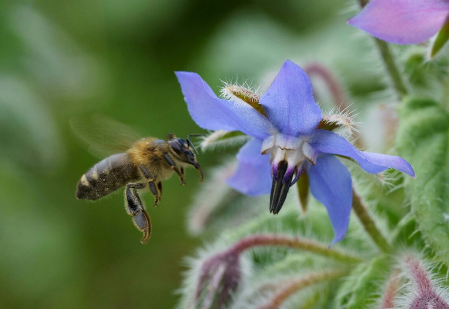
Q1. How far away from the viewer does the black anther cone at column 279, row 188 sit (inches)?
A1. About 3.7 in

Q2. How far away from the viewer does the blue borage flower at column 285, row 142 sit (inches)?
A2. About 3.7 in

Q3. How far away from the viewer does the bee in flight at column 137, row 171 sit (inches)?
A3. About 4.1 in

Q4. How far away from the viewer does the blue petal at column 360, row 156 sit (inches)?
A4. About 3.5 in

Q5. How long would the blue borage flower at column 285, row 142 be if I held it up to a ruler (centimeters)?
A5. About 2.6 cm

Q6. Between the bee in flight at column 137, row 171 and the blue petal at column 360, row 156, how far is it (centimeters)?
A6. About 2.8 cm

